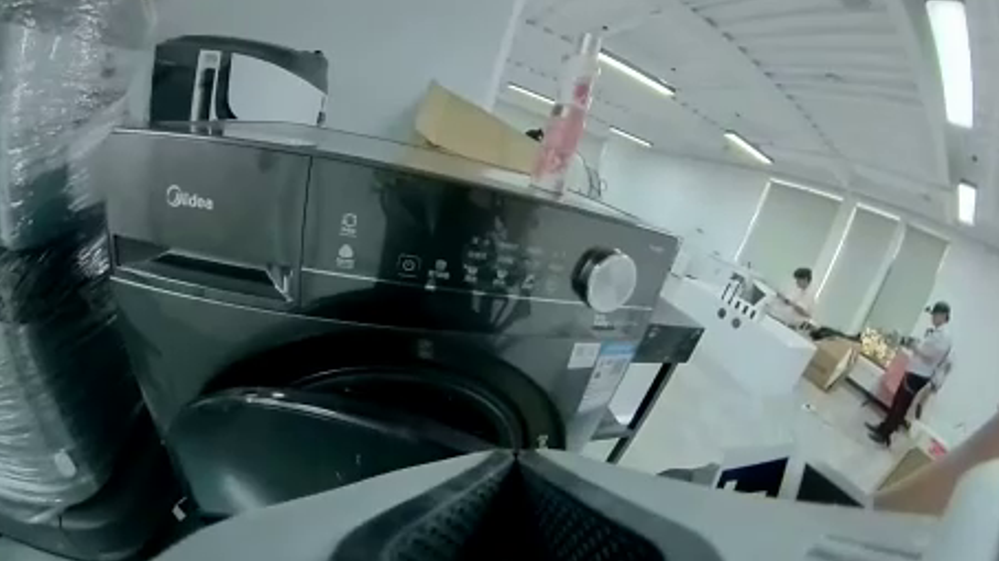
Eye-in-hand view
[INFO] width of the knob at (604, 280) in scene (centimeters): 6.3
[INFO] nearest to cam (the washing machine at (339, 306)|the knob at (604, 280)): washing machine
